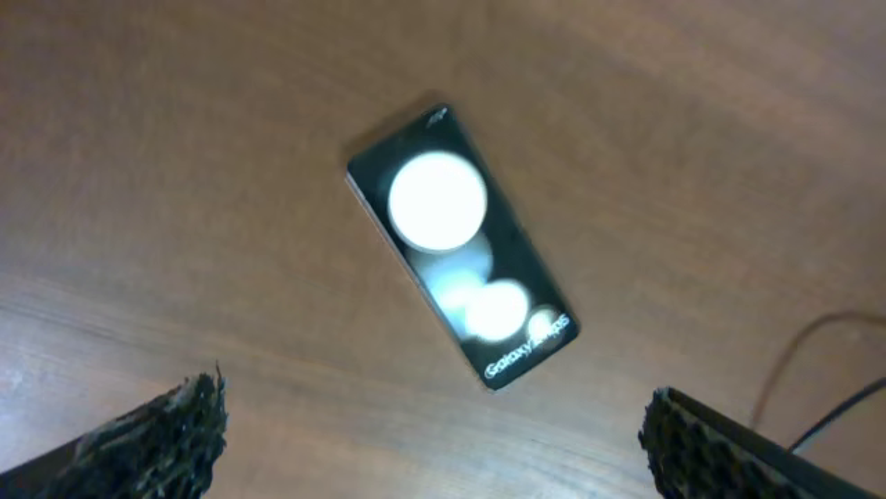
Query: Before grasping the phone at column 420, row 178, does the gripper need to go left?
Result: yes
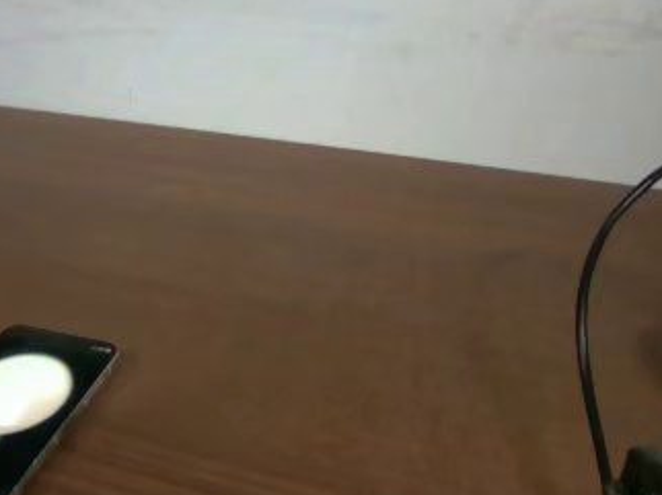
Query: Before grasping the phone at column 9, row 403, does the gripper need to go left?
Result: yes
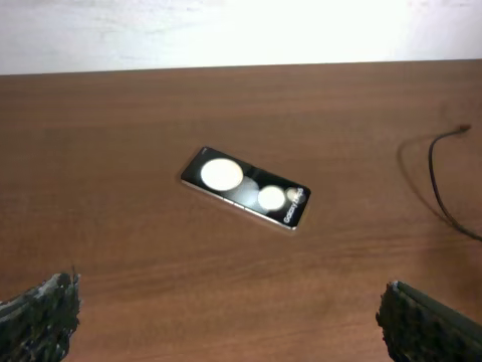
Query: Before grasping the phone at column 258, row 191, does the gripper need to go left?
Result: no
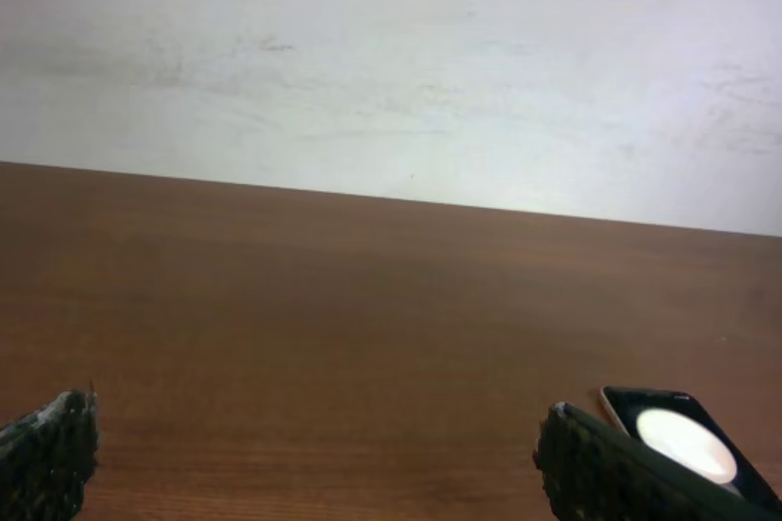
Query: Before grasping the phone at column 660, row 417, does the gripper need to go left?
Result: no
